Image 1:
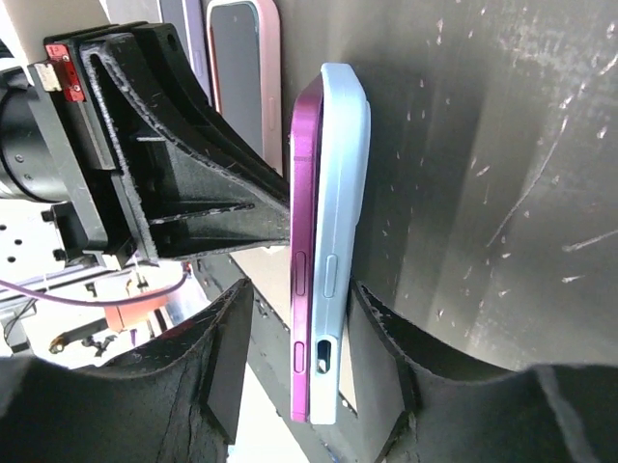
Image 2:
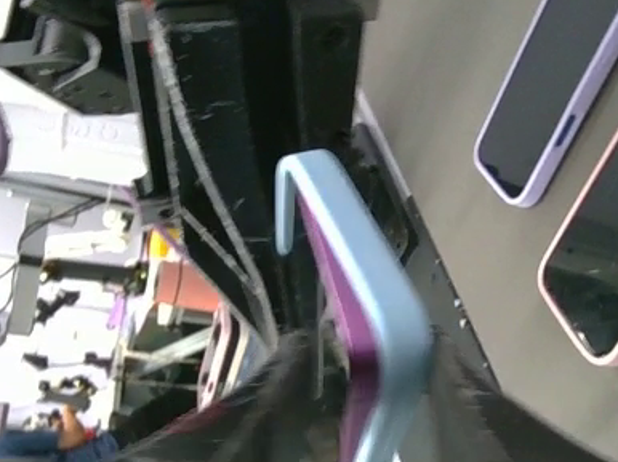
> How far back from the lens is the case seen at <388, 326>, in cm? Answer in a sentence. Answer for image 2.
By my estimate, the case seen at <388, 326> is 12.7 cm from the camera.
